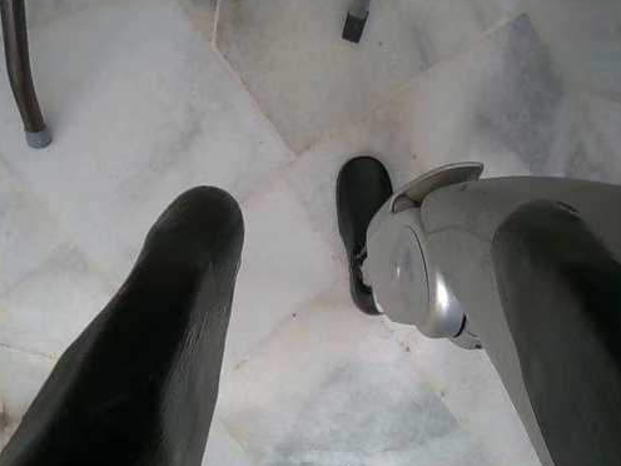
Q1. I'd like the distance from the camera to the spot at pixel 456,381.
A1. 61.8 cm

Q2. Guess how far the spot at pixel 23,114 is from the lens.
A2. 52.9 cm

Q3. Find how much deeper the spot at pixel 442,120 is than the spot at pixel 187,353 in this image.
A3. 51.3 cm

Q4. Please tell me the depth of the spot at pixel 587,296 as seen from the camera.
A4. 7.1 cm

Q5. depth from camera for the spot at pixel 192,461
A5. 7.5 cm

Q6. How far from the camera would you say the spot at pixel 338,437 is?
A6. 63.2 cm

